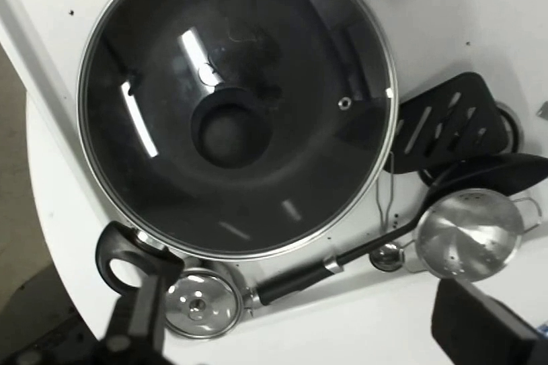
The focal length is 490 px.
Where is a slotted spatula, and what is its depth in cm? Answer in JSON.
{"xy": [452, 122], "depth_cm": 45.1}
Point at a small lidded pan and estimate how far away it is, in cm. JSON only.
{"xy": [200, 306], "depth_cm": 53.7}
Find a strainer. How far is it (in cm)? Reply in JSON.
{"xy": [470, 234], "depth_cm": 46.4}
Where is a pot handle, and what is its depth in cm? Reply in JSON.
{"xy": [104, 255], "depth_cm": 44.8}
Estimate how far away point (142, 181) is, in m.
0.47
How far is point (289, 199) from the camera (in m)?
0.47
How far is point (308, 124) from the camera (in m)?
0.46
